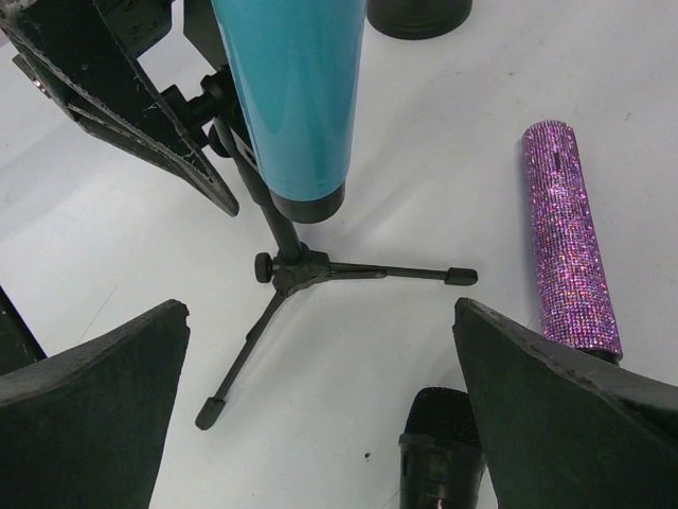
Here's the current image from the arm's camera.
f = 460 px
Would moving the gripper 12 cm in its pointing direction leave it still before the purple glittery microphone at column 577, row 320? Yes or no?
No.
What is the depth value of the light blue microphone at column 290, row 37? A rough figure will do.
9 cm.
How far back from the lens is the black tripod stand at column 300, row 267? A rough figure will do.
31 cm.
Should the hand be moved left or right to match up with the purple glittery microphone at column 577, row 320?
Right.
